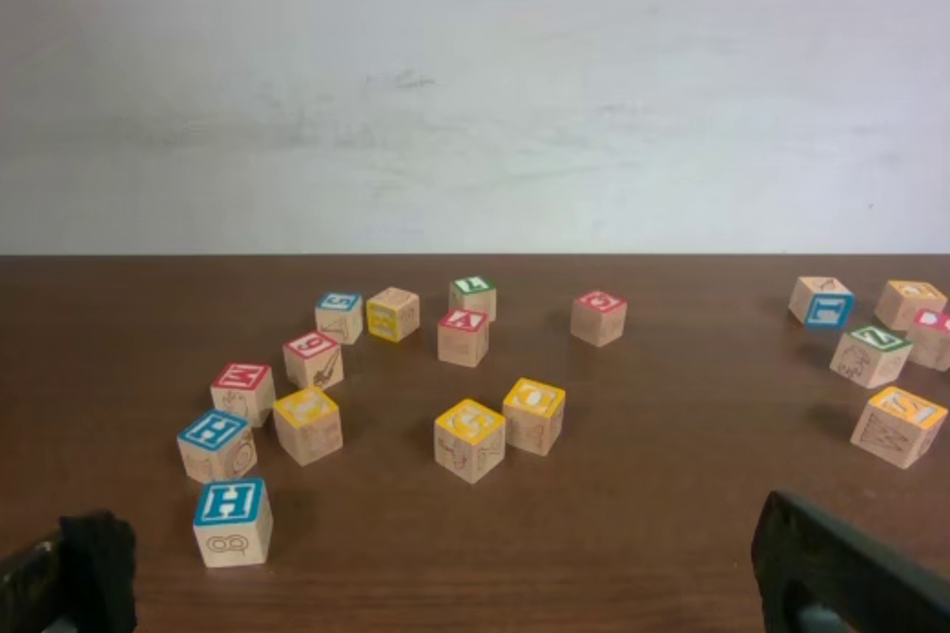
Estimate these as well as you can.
(1) The cube located at (232, 518) and the block located at (901, 420): distance in inches? No need to be exact.
Solution: 15 inches
(2) narrower than 0.8 inches, the cube located at (232, 518)? Return a boolean.
Solution: False
(3) What's farther from the viewpoint: the cube located at (232, 518) or the block located at (901, 420)?
Solution: The block
